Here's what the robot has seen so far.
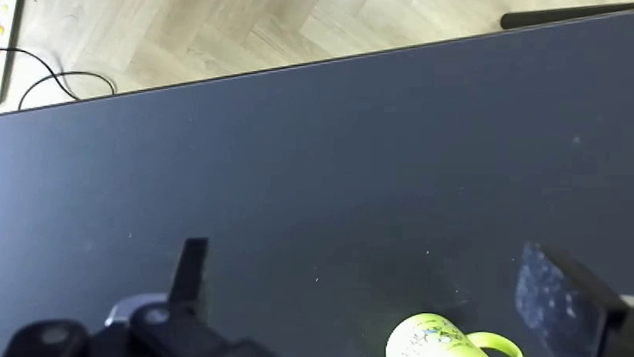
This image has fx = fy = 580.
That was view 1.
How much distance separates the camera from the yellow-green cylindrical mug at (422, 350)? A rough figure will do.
about 58 cm
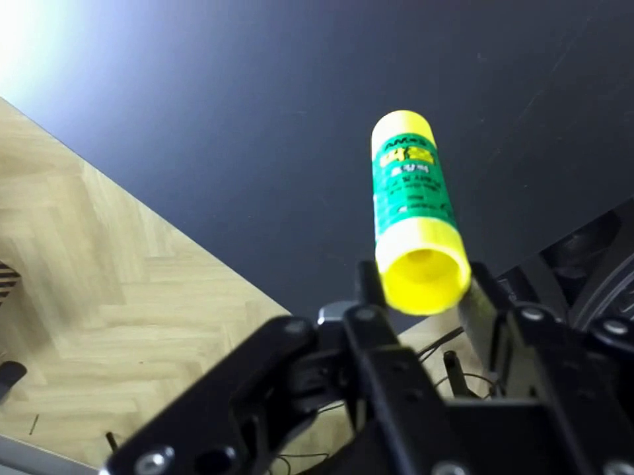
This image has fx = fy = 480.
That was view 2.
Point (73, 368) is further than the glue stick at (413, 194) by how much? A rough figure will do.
about 148 cm
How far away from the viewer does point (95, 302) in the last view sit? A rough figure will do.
about 147 cm
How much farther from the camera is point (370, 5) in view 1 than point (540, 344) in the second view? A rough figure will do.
123 cm
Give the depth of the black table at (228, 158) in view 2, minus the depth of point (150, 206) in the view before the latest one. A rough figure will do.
-12 cm
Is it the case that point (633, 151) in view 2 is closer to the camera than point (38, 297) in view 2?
yes
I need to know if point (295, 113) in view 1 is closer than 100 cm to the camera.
yes
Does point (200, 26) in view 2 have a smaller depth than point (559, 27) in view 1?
yes
